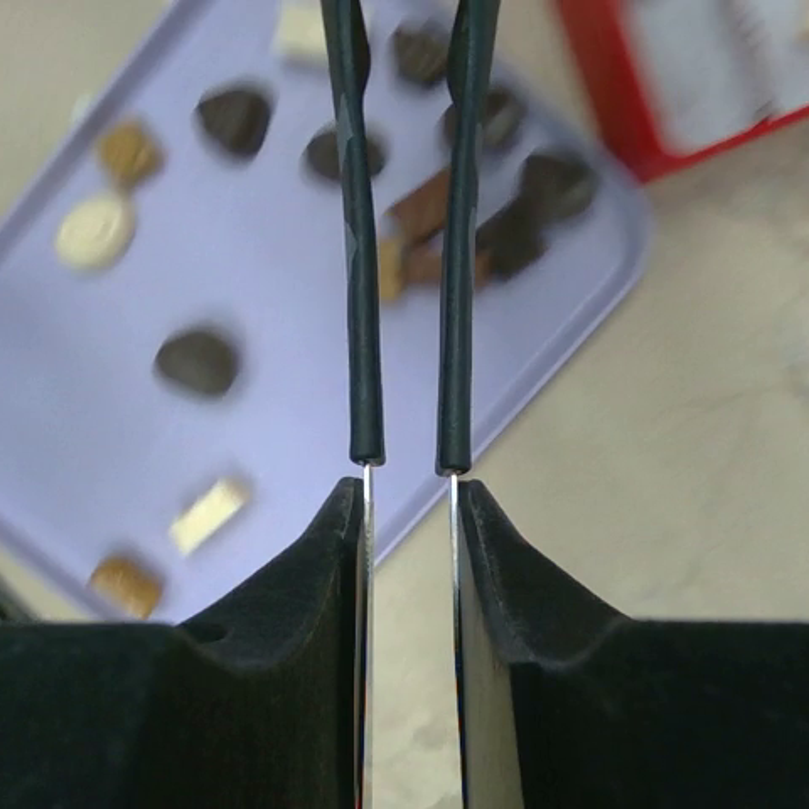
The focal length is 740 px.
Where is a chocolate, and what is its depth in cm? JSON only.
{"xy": [236, 108], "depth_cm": 30.0}
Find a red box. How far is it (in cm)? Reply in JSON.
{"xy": [609, 34], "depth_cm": 26.3}
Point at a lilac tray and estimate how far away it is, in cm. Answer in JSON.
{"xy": [32, 422], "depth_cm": 33.2}
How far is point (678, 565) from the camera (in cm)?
35.3
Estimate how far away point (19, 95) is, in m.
0.312
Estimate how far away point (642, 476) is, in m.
0.345
